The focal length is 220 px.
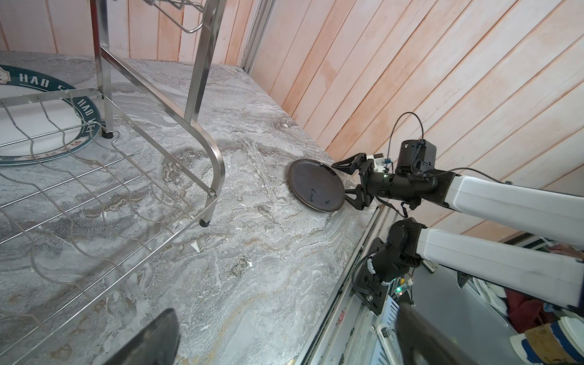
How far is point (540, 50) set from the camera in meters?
0.519

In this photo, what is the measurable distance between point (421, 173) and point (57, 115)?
26.35 inches

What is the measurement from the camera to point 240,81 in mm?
774

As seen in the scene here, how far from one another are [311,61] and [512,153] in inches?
24.71

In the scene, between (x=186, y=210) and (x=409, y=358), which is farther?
(x=186, y=210)

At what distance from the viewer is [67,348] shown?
0.695 ft

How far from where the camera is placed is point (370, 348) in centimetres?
38.6

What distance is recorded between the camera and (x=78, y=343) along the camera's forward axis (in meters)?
0.218

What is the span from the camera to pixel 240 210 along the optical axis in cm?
43.2

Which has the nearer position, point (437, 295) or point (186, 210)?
point (186, 210)

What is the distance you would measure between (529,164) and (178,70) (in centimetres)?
96.6

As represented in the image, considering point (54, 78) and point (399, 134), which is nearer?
point (54, 78)

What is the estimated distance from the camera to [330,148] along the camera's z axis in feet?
2.761

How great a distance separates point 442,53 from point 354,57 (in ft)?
0.763

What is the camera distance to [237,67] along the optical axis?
2.734ft

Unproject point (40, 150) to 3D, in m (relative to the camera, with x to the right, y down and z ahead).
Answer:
(-0.371, -0.044, 0.314)

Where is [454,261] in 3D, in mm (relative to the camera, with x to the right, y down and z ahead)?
(270, 125, 367)
